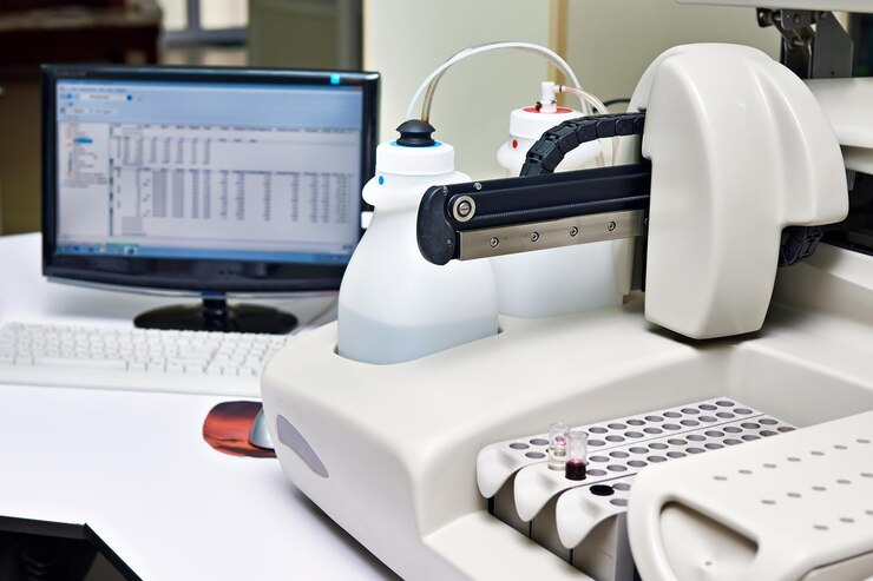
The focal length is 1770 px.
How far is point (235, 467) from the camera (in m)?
1.861
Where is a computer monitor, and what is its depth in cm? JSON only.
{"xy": [205, 184], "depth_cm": 232.3}
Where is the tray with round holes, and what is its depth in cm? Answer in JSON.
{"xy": [609, 466], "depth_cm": 153.4}
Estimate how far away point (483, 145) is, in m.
2.368
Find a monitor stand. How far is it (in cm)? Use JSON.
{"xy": [218, 318], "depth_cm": 235.6}
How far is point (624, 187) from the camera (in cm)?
170.8
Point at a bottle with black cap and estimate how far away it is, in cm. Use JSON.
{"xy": [399, 272], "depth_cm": 168.3}
